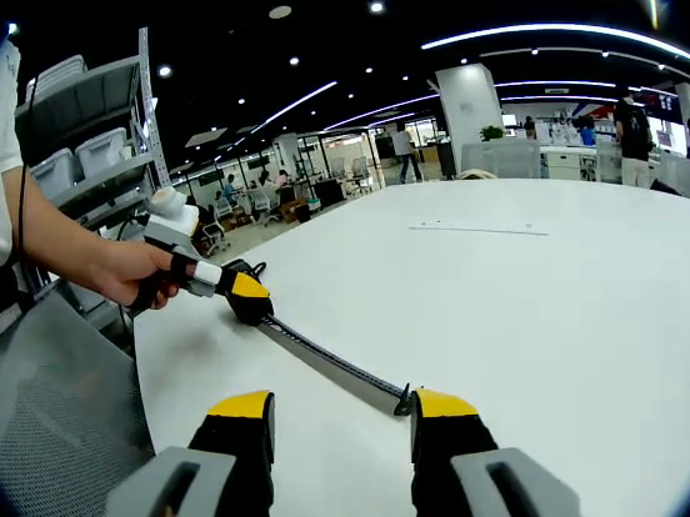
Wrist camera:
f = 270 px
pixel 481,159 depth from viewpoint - 108 cm
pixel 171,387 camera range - 24 cm
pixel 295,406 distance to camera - 20 cm
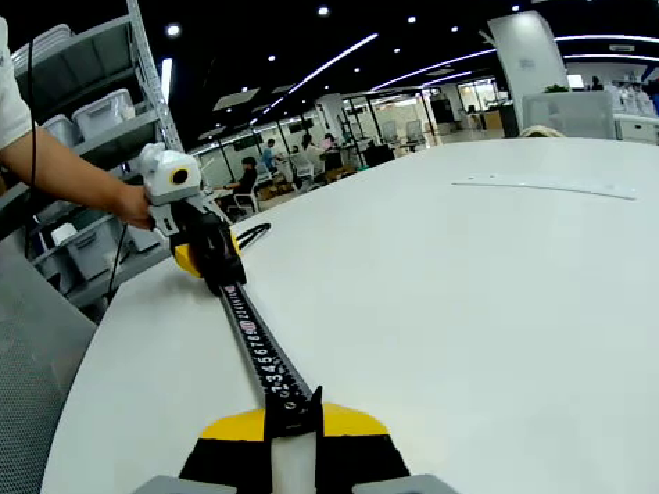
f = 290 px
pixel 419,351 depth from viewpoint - 14 cm
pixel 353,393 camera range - 13 cm
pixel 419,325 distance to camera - 16 cm
